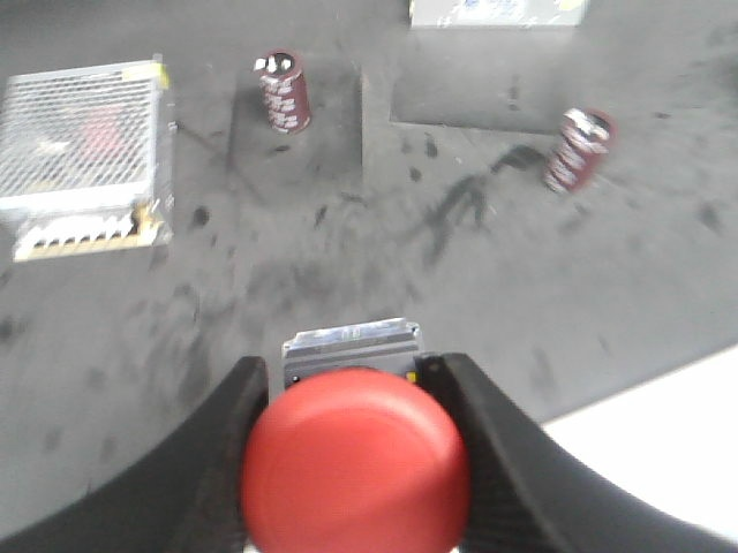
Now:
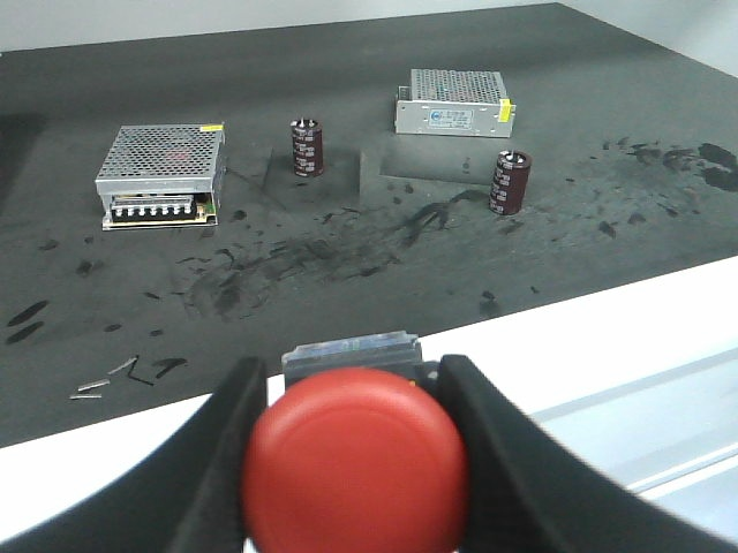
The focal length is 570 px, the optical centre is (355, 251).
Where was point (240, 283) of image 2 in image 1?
[210, 349]
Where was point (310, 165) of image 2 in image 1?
[291, 120]
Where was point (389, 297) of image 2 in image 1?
hidden
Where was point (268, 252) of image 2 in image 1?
[243, 287]
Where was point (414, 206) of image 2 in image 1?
[439, 185]
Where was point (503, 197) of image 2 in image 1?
[570, 180]
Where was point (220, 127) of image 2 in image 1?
[155, 67]
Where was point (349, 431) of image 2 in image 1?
moved
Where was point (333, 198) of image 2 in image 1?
[327, 174]
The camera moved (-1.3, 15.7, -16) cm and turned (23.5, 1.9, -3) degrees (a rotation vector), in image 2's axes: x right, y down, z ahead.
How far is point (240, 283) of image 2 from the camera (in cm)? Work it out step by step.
In image 1: (210, 349)
Lens distortion: small
With the camera's turn undone = (210, 349) rotated by (-23.5, -1.9, 3) degrees = (149, 617)
Parallax in y = 617 - 283 = 334 px
Pixels from centre = 617 - 251 = 366 px
Depth = (focal length × move down - pixels from centre × move ahead) / parallax = (570 × 15.7 - 366 × (-16)) / 334 = (8949 - (-5856)) / 334 = 14805 / 334 = 44.3 cm
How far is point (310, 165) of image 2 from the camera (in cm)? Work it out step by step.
In image 1: (291, 120)
Lens distortion: small
With the camera's turn undone = (291, 120) rotated by (-23.5, -1.9, 3) degrees = (273, 353)
Parallax in y = 353 - 165 = 188 px
Pixels from centre = 353 - 251 = 102 px
Depth = (focal length × move down - pixels from centre × move ahead) / parallax = (570 × 15.7 - 102 × (-16)) / 188 = (8949 - (-1632)) / 188 = 10581 / 188 = 56.3 cm
